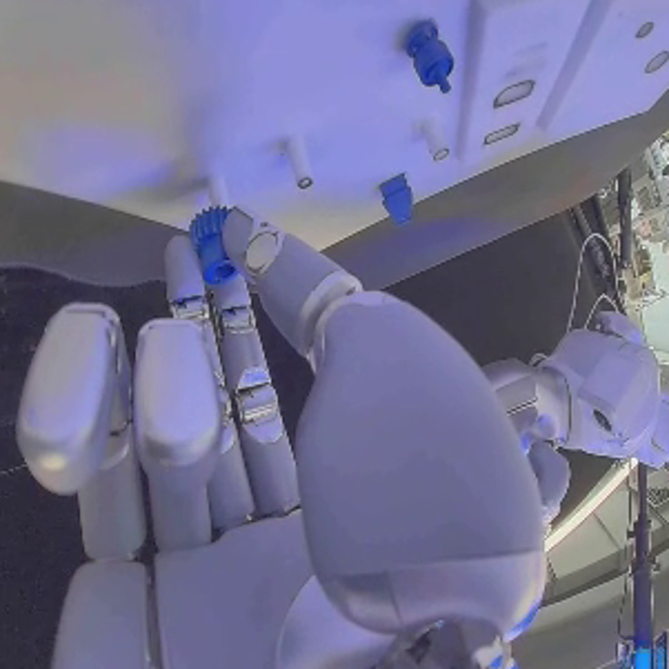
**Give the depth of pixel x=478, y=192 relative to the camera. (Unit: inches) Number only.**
10.9

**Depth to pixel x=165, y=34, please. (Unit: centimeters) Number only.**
5.9

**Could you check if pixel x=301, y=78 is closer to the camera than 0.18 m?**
Yep

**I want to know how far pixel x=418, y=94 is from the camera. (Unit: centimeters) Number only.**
12.2

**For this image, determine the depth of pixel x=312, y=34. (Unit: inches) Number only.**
3.1

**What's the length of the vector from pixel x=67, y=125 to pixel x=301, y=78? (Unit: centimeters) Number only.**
8.3

